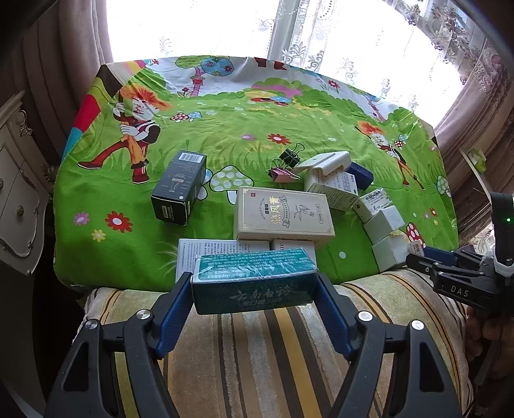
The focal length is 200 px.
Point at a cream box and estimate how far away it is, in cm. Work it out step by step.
Pixel: (283, 212)
Endpoints: (234, 211), (332, 222)
Apparent span = √((332 − 234)² + (222 − 211)²) = 99 px
Physical span ≈ 10.0 cm
Distance from the camera = focal length × physical span ÷ apparent span = 200 × 10.0 ÷ 99 = 20.2 cm
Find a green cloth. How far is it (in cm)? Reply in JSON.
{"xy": [257, 129], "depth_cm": 34.5}
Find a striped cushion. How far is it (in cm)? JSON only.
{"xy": [257, 347], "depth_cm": 11.6}
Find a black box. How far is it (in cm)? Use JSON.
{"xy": [180, 186], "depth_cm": 19.3}
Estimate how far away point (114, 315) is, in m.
0.13
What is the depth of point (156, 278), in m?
0.18
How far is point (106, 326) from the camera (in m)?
0.06
